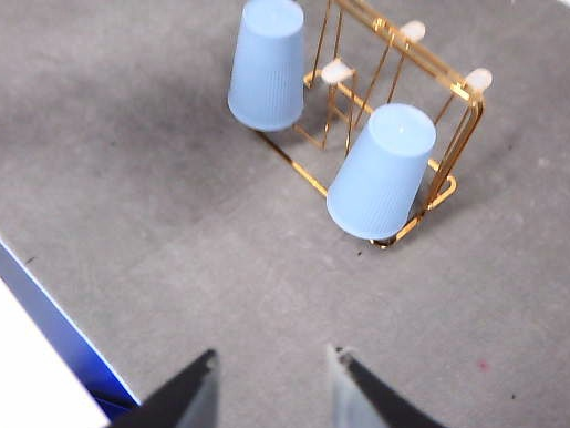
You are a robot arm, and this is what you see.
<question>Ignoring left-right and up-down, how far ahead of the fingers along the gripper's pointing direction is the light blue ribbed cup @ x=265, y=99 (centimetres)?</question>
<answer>41.1 centimetres from the fingertips.</answer>
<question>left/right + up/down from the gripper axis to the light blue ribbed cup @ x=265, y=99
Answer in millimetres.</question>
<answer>Move 17 millimetres left and 46 millimetres up.</answer>
